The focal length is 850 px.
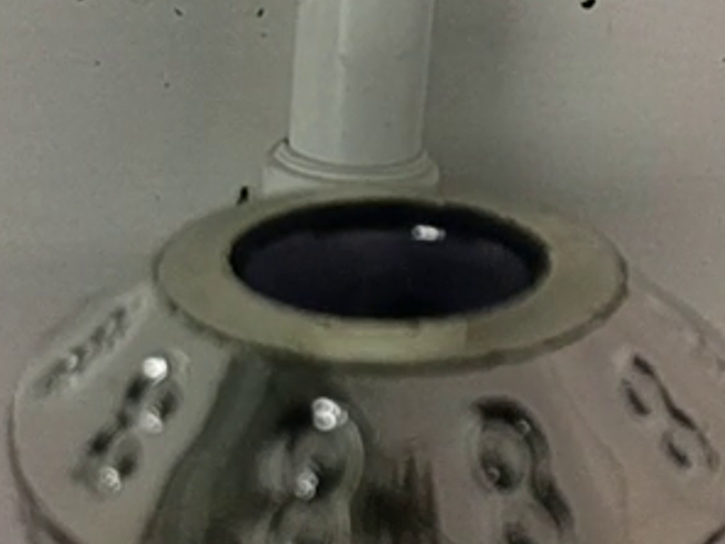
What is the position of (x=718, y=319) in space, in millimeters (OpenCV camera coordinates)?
(122, 18, 274)

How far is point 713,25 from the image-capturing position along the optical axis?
0.219 meters

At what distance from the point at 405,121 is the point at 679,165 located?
11.6 cm

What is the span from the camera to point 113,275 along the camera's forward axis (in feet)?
0.542

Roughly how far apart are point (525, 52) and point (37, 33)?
0.363 feet

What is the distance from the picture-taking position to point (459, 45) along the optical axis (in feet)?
0.598

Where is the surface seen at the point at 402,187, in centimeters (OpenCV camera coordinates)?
(0.8, -1.6, 16.0)

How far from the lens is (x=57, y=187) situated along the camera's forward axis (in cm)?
15.3

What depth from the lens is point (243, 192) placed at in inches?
6.78

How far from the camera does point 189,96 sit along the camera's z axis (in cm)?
15.8

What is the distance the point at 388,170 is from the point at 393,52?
0.072 ft

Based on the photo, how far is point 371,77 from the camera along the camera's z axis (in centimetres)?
14.8

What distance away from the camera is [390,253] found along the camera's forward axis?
0.523ft

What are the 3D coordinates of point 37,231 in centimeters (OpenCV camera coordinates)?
(-6.2, -0.7, 15.4)

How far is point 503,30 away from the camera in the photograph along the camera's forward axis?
0.186 metres
